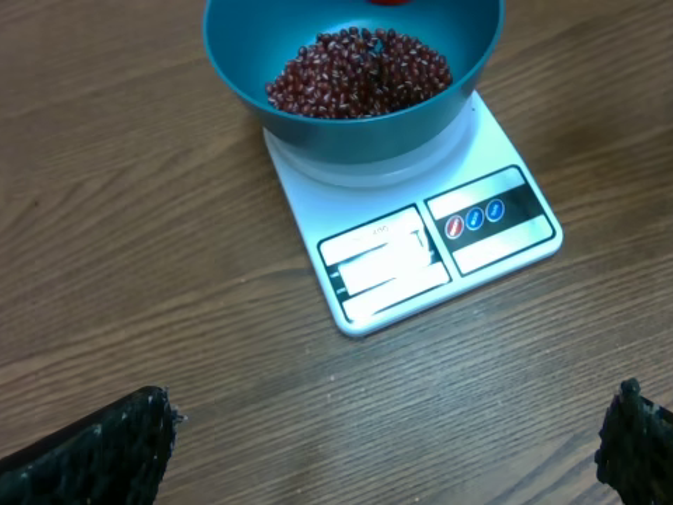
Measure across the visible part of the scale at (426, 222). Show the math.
True span ≈ 15.0 cm
Edges: (303, 237), (515, 150)
Span in the image = √((515 - 303)² + (237 - 150)²) = 229 px
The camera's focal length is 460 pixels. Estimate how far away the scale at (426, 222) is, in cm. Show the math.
Distance from the camera = focal length × true span / span in the image = 460 × 15.0 / 229 = 30.1 cm
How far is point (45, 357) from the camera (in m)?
0.282
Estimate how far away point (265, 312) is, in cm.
28.9
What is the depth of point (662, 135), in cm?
33.4
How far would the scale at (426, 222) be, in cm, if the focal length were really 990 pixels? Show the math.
Distance from the camera = focal length × true span / span in the image = 990 × 15.0 / 229 = 64.8 cm
